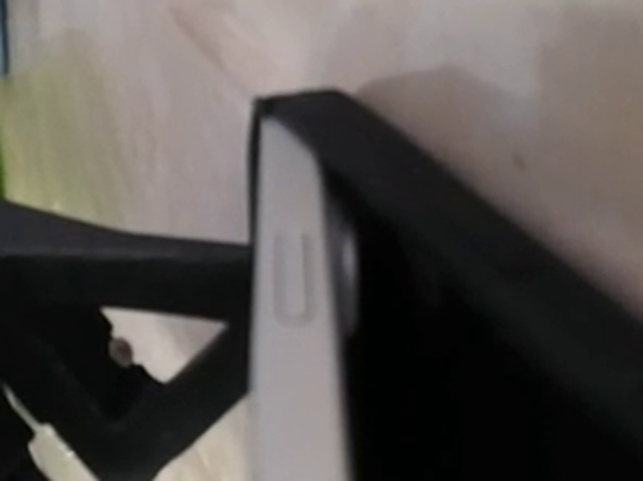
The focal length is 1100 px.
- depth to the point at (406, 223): 4.5 inches
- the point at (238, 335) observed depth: 7.4 inches
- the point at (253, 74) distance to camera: 7.2 inches
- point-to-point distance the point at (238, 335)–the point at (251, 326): 0.3 inches
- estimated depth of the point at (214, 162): 8.2 inches
